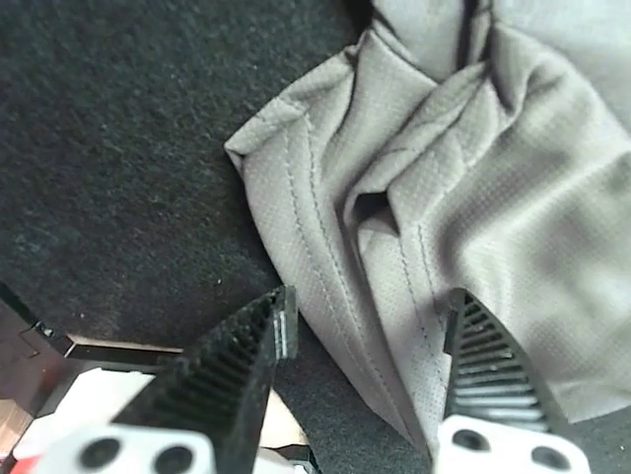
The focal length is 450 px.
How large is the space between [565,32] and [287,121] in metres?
0.068

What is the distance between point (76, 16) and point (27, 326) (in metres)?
0.105

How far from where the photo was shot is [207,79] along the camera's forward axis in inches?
4.41

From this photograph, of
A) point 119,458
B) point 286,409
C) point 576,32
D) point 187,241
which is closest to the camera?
point 119,458

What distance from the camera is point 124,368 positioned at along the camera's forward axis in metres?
0.161

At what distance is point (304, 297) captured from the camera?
0.139 meters

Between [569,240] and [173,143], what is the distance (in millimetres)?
110

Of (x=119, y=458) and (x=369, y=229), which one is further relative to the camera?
(x=369, y=229)

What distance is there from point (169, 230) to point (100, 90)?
4.2cm

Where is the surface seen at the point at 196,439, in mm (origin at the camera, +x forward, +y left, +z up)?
(74, 19, -34)

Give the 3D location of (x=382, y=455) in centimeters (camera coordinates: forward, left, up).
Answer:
(18.6, -2.9, -9.3)

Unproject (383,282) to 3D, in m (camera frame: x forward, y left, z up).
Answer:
(0.128, -0.021, -0.015)

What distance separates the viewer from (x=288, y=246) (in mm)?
132

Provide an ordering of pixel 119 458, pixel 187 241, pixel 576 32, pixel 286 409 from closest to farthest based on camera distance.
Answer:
pixel 119 458, pixel 576 32, pixel 187 241, pixel 286 409

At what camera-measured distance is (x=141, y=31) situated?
0.353ft

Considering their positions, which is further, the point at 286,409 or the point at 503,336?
the point at 286,409

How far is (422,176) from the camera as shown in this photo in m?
0.117

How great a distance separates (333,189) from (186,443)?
7.5cm

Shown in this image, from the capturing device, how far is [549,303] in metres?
0.129

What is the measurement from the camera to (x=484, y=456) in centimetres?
7.2

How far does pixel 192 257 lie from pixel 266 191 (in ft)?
0.112

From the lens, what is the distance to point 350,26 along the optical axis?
4.13 inches

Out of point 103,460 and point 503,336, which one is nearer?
point 103,460
